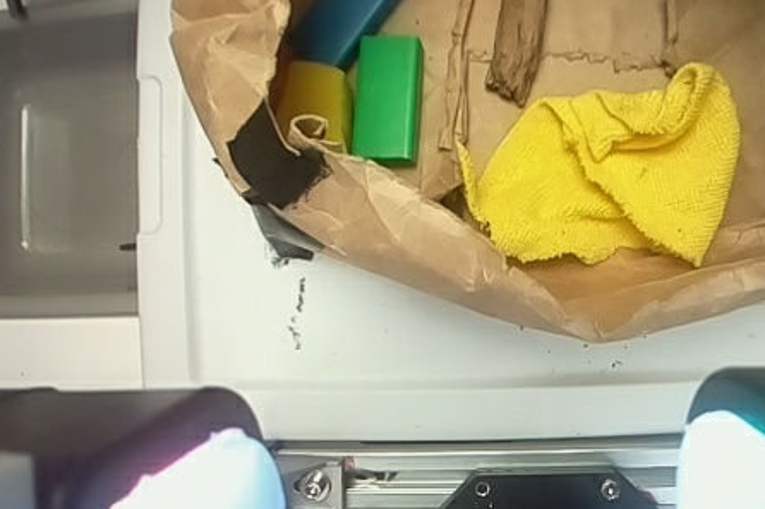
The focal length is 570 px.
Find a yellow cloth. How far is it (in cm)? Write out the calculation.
Position in the image: (609, 180)
Opposite edges: (474, 218), (737, 154)
Size in pixels = √((737 − 474)² + (218 − 154)²) = 271 px
Real size ≈ 11.9 cm
Distance = focal length × real size / size in pixels = 570 × 11.9 / 271 = 25.0 cm
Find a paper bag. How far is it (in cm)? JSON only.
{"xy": [451, 256], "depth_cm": 15.3}
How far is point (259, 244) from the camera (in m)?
0.287
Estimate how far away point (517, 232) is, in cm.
26.0
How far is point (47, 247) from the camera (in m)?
0.336
